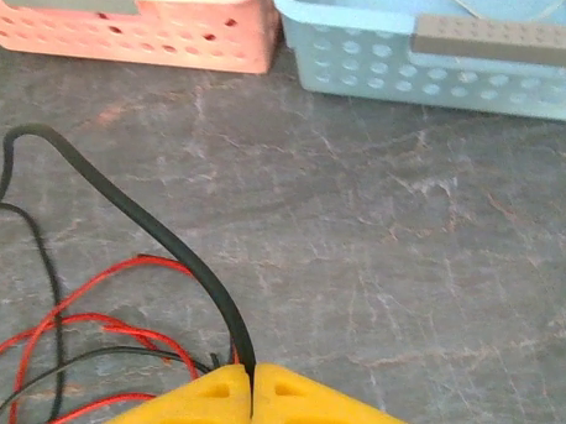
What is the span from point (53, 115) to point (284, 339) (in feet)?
0.687

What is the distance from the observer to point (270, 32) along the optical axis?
276 millimetres

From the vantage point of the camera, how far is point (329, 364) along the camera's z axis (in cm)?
24.9

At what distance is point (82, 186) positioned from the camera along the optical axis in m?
0.293

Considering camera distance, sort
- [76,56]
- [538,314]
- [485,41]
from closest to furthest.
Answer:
[485,41]
[538,314]
[76,56]

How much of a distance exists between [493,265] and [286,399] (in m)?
0.211

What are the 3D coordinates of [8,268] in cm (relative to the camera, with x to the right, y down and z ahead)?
(-16.6, 3.4, 28.2)

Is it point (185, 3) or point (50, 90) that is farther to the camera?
point (50, 90)

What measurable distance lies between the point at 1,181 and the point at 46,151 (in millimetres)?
33

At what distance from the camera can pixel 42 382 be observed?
0.259 metres

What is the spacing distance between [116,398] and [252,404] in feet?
0.668

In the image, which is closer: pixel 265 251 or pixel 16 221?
pixel 265 251

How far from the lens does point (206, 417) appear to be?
0.232 feet

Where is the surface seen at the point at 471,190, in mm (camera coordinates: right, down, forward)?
(103, -12, 270)

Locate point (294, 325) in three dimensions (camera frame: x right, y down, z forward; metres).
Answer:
(0.006, 0.060, 0.257)

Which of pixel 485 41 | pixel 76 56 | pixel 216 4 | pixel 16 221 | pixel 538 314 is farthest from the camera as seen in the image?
pixel 76 56

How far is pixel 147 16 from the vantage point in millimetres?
251

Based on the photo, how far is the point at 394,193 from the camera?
273mm

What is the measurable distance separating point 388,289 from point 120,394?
0.152 metres

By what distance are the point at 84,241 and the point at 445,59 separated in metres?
0.221

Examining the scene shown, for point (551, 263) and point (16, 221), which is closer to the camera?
point (551, 263)

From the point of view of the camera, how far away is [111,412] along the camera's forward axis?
9.91 inches

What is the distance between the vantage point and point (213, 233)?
0.276 m
